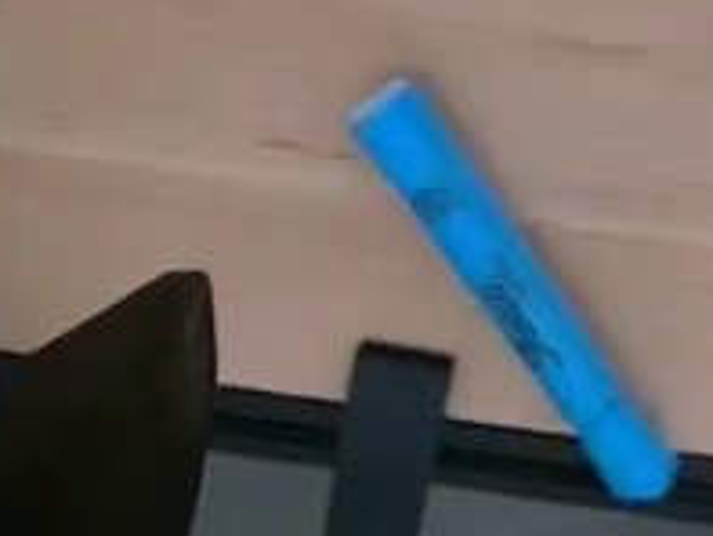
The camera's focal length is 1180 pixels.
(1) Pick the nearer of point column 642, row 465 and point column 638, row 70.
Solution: Point column 638, row 70 is nearer.
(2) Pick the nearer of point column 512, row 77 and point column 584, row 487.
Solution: Point column 512, row 77 is nearer.
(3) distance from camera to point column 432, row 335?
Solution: Depth: 31.7 cm.
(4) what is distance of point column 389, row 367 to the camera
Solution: The camera is 31.6 cm from point column 389, row 367.
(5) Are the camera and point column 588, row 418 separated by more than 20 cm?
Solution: yep
